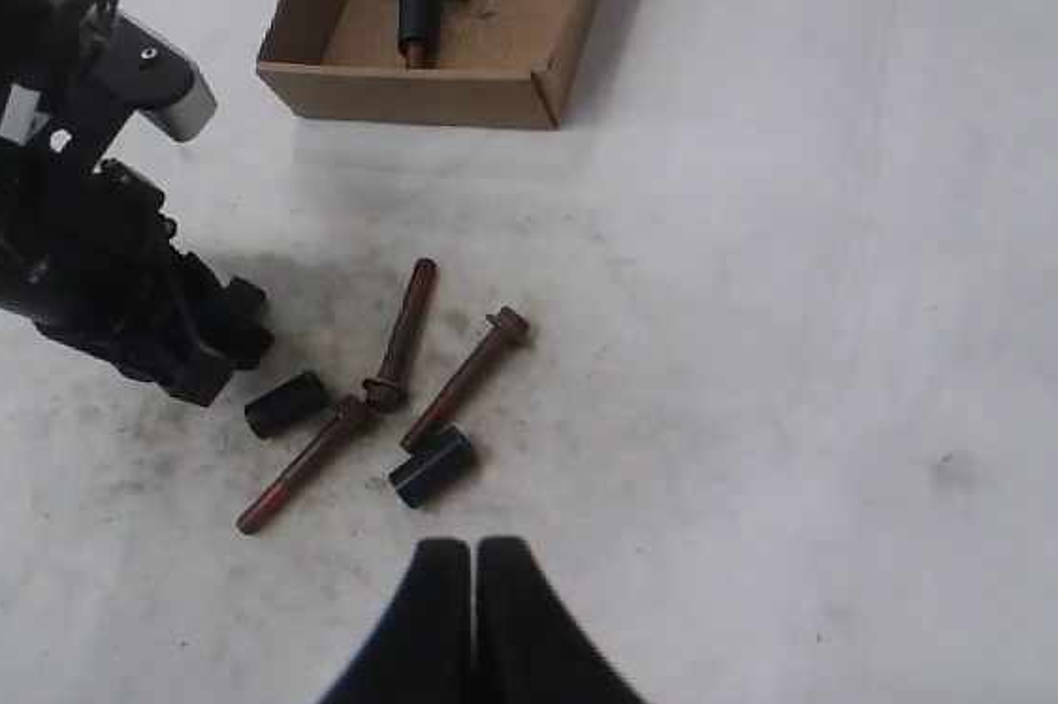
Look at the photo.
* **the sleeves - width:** 1.8 cm
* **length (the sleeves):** 3.7 cm
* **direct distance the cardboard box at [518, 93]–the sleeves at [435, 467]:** 17.4 cm
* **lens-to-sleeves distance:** 37.4 cm
